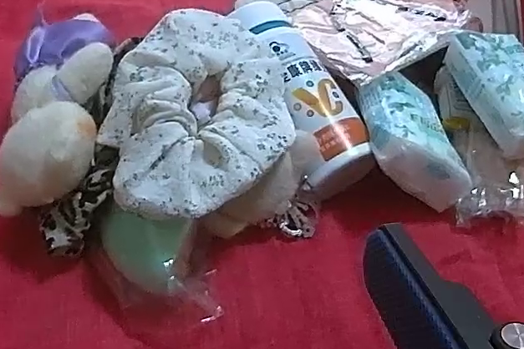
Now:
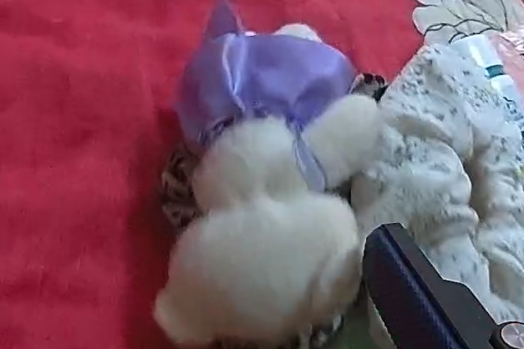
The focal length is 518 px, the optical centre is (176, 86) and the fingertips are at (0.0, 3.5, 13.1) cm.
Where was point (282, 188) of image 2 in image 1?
[42, 102]
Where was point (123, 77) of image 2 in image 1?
[1, 75]
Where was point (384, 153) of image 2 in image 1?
[119, 78]
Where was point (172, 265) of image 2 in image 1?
out of view
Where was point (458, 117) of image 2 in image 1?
[180, 49]
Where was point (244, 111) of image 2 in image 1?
[32, 66]
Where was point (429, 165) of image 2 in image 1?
[150, 81]
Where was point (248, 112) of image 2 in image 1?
[34, 66]
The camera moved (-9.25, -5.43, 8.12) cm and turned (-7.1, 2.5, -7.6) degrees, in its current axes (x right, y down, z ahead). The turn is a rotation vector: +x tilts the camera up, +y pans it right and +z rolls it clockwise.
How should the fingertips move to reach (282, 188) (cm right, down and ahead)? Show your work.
Match in image 1: (42, 102)
Lens distortion: small
Without the rotation = (42, 102) rotated by (7.1, -2.5, 7.6) degrees = (20, 18)
Disparity in x = 20 − 282 = -262 px
Pixels from centre = 20 − 176 = -156 px
Depth = (focal length × move right − pixels from centre × move ahead) / disparity = (518 × (-9.25) − (-156) × 8.12) / (-262) = (-4791.5 − (-1266.72)) / (-262) = -3524.78 / (-262) = 13.5 cm
Right of the camera = (x − centre x) × depth / focal length = (282 − 176) × 13.5 / 518 = 2.8 cm
Down from the camera = (y − centre y) × depth / focal length = (188 − 86) × 13.5 / 518 = 2.7 cm
Offset = (right, down, depth) − fingertips = (2.8, 2.7, 13.5) − (0.0, 3.5, 13.1) = (2.8, -0.8, 0.4) cm
Between the fingers? maybe
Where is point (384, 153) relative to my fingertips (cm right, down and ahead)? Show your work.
Match in image 1: (119, 78)
Lens distortion: significant, but it mostly cancels in the depth
Without the rotation = (119, 78) rotated by (7.1, -2.5, 7.6) degrees = (101, 4)
Disparity in x = 101 − 384 = -283 px
Pixels from centre = 101 − 176 = -75 px
Depth = (focal length × move right − pixels from centre × move ahead) / disparity = (518 × (-9.25) − (-75) × 8.12) / (-283) = (-4791.5 − (-609)) / (-283) = -4182.5 / (-283) = 14.8 cm
Right of the camera ≈ 6.3 cm
Down from the camera ≈ 2.0 cm
Offset = (right, down, depth) − fingertips = (6.3, 2.0, 14.8) − (0.0, 3.5, 13.1) = (6.3, -1.5, 1.7) cm
Between the fingers? no
